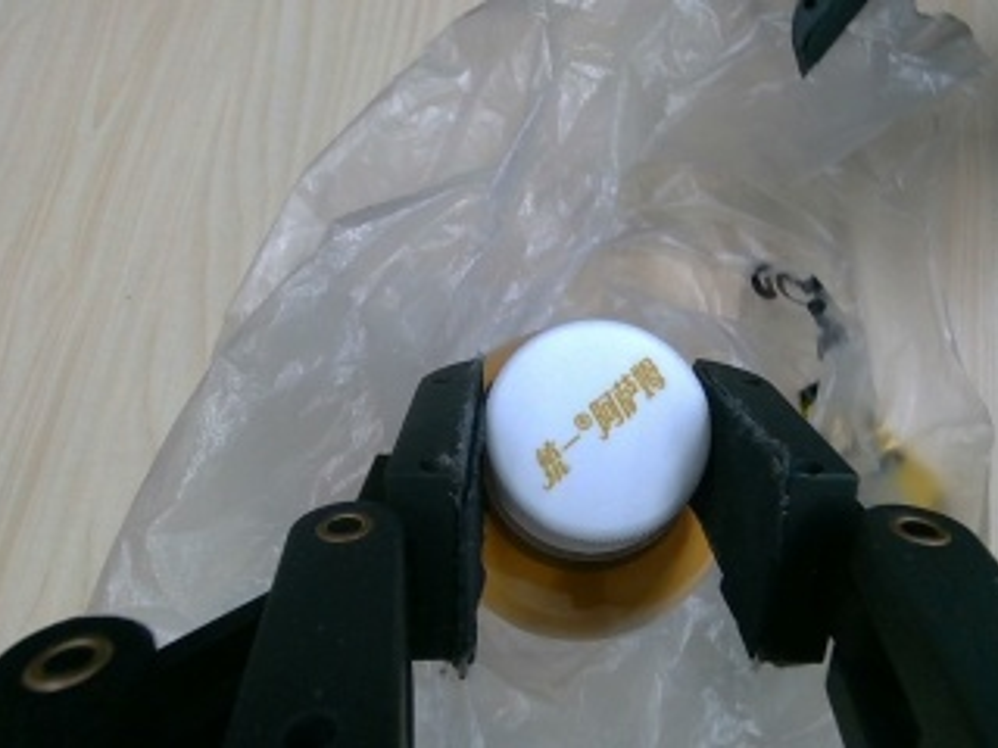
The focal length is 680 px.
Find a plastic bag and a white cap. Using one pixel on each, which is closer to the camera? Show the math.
Plastic bag: pixel (600, 166), depth ~ 19.9 cm
White cap: pixel (597, 412), depth ~ 9.0 cm
Depths: 9.0 < 19.9
Closer to the camera: white cap
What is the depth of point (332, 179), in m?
0.200
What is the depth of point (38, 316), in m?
0.270
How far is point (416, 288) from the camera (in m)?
0.178
